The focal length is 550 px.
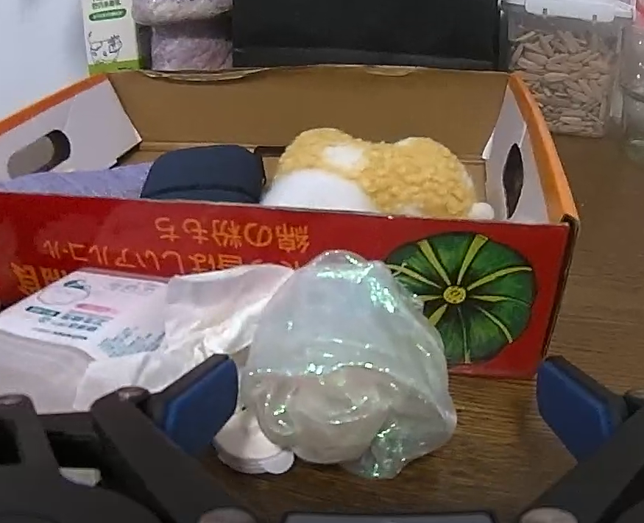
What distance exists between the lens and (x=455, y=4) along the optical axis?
42.0 cm

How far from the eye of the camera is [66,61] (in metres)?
0.747

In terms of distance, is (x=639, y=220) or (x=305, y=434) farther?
(x=639, y=220)

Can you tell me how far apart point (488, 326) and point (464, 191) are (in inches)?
3.57

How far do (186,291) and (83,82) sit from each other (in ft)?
0.981

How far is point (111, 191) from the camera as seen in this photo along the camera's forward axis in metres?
0.330

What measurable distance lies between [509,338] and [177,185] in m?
0.190

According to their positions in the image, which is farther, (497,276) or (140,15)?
(140,15)

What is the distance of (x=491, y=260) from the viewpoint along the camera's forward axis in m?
0.174

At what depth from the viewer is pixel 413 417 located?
14.2cm

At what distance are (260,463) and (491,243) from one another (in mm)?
104

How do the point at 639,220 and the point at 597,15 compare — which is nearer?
the point at 639,220

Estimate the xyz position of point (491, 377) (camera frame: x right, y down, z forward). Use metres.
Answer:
(0.065, 0.046, 0.204)

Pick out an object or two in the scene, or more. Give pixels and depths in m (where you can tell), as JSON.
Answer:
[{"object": "crumpled clear plastic bag", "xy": [349, 365]}, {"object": "white wet-wipe pack", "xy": [59, 335], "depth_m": 0.155}, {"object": "seed jar", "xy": [563, 63], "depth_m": 0.416}, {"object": "yellow plush toy", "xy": [375, 166], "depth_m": 0.256}]

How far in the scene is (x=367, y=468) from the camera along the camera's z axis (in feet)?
0.539

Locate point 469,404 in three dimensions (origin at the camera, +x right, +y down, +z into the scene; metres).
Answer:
(0.054, 0.054, 0.194)

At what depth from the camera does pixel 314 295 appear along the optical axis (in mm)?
157

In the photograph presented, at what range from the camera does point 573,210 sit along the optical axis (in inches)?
6.66
